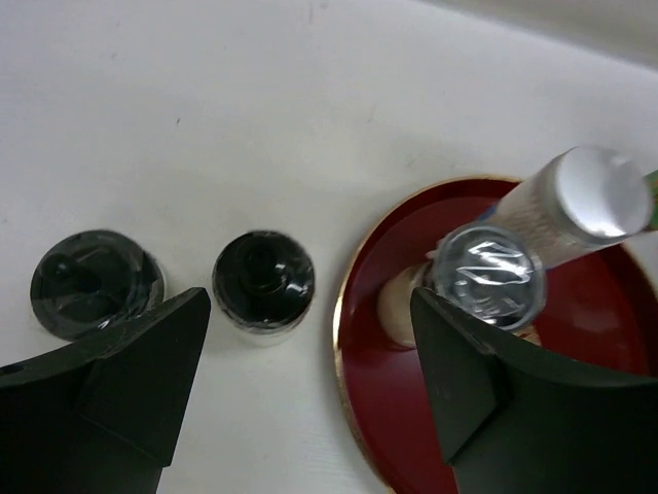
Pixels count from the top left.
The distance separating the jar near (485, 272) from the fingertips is 11 centimeters.
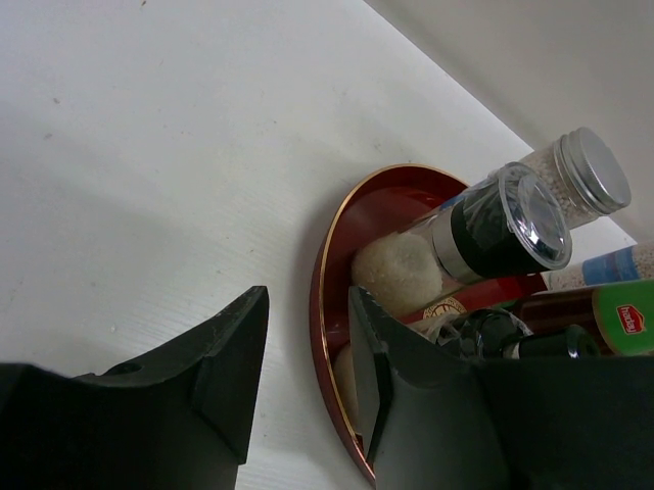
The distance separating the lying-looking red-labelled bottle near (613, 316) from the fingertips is 18 centimeters.
